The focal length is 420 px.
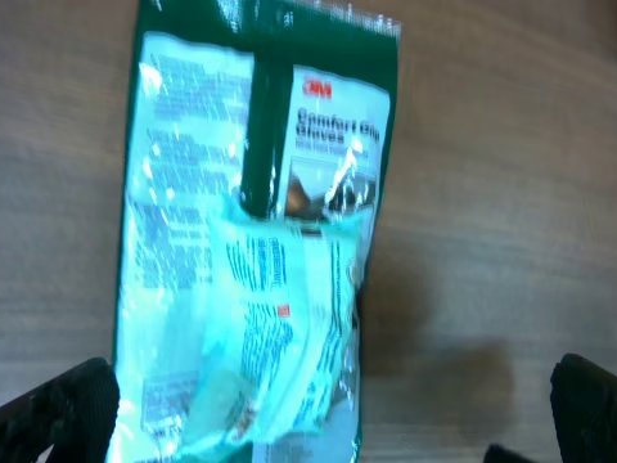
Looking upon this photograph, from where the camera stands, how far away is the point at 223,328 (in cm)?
19.3

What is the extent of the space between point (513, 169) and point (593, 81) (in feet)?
0.344

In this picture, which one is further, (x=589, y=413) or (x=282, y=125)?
(x=282, y=125)

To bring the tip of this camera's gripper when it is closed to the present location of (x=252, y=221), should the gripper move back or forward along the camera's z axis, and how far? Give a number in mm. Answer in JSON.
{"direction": "forward", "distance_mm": 94}

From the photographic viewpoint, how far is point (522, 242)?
285mm

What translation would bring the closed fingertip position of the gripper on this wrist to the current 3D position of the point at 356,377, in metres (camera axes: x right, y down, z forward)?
(0.022, 0.048, 0.139)

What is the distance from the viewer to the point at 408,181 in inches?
10.00

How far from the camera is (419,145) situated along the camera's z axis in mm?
256

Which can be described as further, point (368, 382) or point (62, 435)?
point (368, 382)

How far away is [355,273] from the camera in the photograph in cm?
20.7

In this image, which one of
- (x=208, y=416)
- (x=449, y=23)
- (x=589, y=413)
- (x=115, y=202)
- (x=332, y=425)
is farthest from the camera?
(x=449, y=23)

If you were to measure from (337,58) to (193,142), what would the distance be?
0.090 meters

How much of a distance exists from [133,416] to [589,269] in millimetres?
323

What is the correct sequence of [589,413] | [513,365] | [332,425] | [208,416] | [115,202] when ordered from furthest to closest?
[513,365] > [332,425] > [115,202] > [208,416] > [589,413]

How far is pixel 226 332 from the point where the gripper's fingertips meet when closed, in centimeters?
10.5

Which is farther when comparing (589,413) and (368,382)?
(368,382)

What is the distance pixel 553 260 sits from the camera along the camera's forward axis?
0.295m

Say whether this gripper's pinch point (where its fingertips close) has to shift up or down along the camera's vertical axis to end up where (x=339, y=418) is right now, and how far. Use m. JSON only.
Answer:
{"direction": "down", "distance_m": 0.071}

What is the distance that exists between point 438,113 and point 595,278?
18.8 cm

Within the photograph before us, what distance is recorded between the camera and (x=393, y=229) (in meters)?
0.252

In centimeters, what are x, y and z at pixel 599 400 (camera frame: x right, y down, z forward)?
(5.4, 3.1, 7.3)

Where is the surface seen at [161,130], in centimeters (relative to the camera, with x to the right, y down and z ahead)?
(-6.7, -4.7, 19.7)

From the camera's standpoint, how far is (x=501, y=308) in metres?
0.282

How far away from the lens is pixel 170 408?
20.1 cm

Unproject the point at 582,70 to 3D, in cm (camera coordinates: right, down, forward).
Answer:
(20.6, -12.1, 29.7)

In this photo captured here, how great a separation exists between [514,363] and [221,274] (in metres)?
0.226

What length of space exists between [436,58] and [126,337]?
0.770 feet
